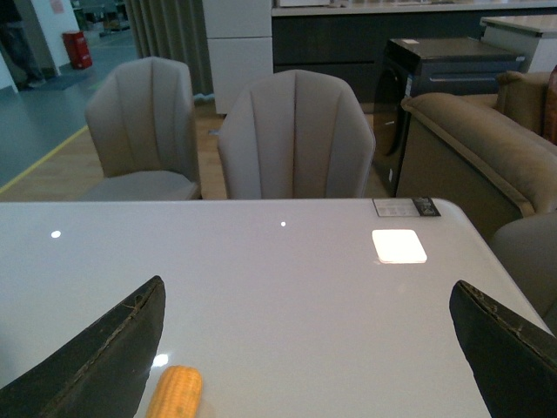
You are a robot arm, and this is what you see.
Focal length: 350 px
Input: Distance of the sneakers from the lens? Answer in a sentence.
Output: I can't find the sneakers in this picture.
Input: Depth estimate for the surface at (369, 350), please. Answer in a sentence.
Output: From the viewpoint of this photo, the surface at (369, 350) is 48.9 centimetres away.
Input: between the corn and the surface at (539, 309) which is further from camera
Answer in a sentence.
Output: Measured from the camera, the farther of the corn and the surface at (539, 309) is the surface at (539, 309).
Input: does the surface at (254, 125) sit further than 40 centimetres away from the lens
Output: yes
